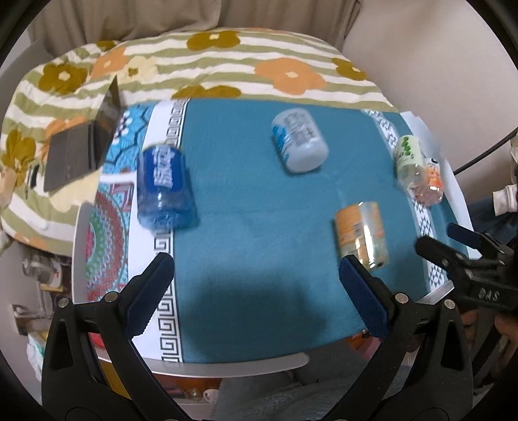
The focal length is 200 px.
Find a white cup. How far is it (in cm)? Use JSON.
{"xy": [300, 143], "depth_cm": 23.8}
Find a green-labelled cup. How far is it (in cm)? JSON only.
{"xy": [409, 158], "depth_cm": 27.6}
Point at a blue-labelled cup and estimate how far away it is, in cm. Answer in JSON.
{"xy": [163, 188], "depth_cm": 18.7}
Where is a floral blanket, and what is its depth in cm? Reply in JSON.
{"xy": [226, 67], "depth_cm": 66.3}
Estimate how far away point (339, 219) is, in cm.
23.1
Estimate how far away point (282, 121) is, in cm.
25.9
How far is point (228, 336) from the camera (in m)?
0.187
